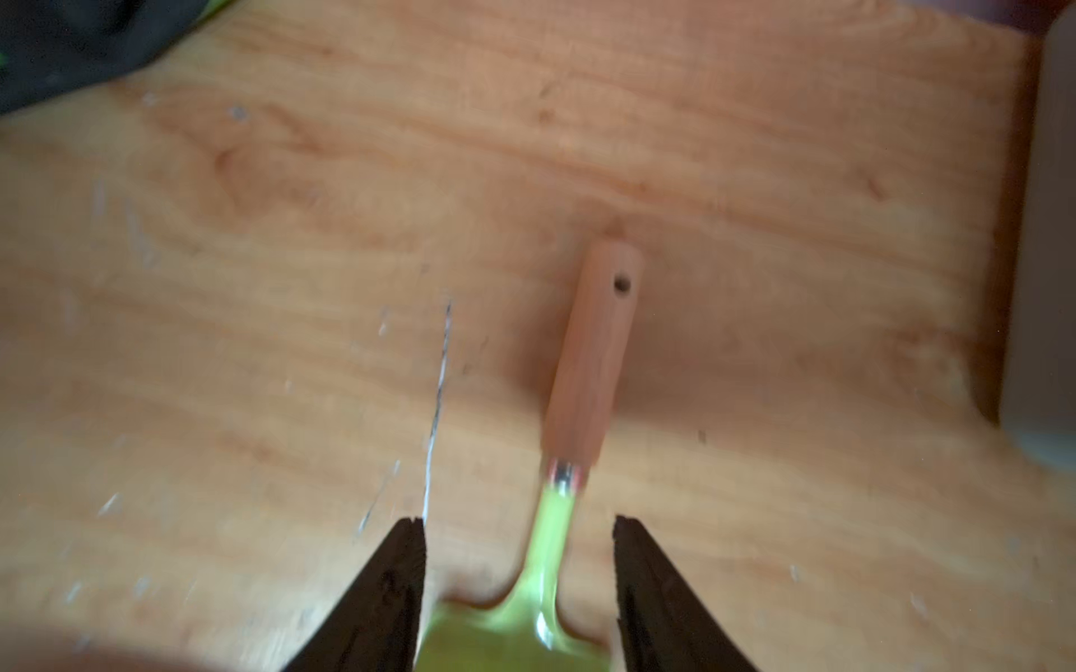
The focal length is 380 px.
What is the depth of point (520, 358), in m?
0.16
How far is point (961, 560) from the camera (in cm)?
15.0
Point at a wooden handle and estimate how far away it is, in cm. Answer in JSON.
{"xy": [607, 295], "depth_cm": 14.7}
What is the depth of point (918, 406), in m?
0.16
